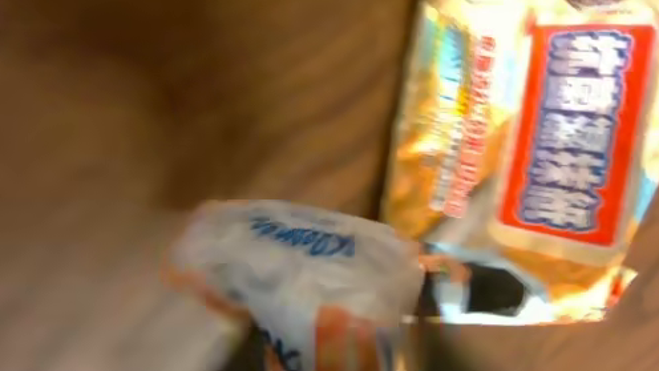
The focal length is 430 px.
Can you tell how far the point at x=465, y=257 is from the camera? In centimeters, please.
18.5 cm.

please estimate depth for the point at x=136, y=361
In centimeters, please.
17.5 cm.

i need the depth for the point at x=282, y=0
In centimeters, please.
18.2 cm.

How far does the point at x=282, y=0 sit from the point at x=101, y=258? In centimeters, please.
12.7 cm.

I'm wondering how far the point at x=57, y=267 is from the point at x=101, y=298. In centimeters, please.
2.0 cm.

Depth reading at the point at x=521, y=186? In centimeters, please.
17.9 cm.

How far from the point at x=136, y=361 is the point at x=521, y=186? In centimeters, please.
17.4 cm.

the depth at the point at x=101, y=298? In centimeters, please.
16.7 cm.

